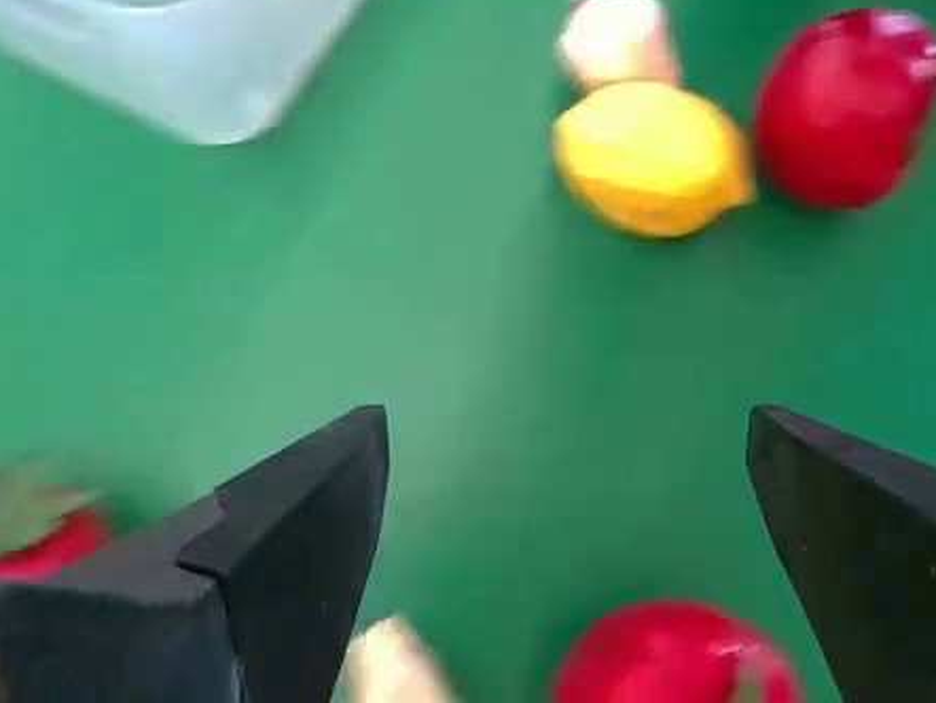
After mirroring the image horizontally, which of the two has the larger x coordinate, the red fruit @ (862, 68) or the yellow lemon?
The yellow lemon
If the arm must stay on the far side of the red fruit @ (862, 68) from the yellow lemon, which side of the red fruit @ (862, 68) should it be on, left or right?
Right
Which half of the photo could you skip when looking for the part of the white bin @ (189, 26), right or left?
Right
